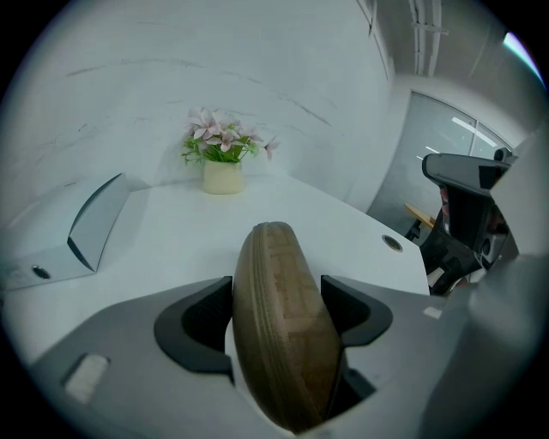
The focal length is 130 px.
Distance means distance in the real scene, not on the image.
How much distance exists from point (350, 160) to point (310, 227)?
109.2 cm

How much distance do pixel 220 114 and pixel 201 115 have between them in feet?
0.130

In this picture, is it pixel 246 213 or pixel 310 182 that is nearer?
pixel 246 213

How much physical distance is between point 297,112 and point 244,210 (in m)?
0.460

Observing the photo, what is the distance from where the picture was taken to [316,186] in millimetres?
828

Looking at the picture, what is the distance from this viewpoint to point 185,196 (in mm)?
253

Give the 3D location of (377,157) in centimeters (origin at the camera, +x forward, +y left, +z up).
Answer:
(149.7, -146.7, 88.1)

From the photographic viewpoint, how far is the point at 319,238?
0.229m

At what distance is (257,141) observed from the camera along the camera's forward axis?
26.9cm

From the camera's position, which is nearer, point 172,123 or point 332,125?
point 172,123

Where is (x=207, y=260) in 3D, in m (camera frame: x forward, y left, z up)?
(0.147, 0.086, -0.053)

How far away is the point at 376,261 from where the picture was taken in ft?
0.657

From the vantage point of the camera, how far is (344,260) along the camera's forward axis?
7.60 inches

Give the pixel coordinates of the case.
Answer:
(280, 326)

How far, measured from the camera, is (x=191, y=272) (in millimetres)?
127

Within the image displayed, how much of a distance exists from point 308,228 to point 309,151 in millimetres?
504

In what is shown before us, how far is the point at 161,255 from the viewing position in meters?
0.131

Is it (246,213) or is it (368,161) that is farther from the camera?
(368,161)
